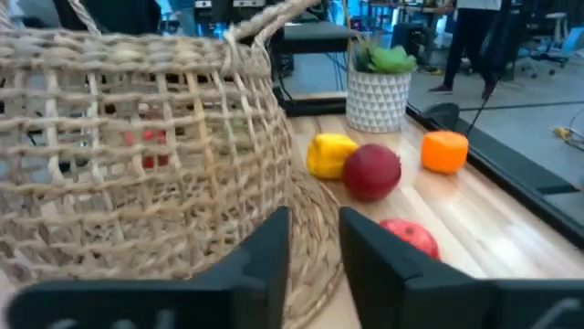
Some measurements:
The red apple at 371,168 sits on which side of the fingers, left or right?
=> Right.
Estimate the camera's range to the red apple at 371,168.
=> About 40.4 centimeters.
